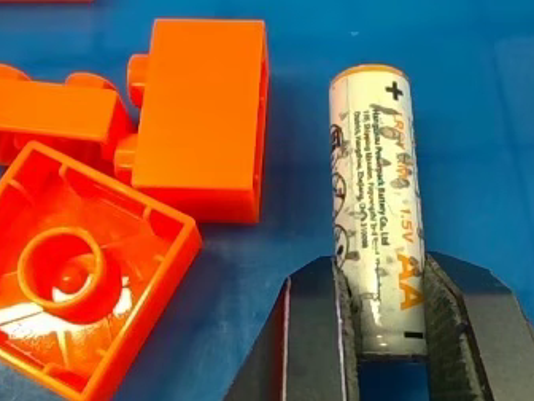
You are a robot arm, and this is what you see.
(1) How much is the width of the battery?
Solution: Roughly 1.4 centimeters.
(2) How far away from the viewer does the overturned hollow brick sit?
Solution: Around 10.5 centimeters.
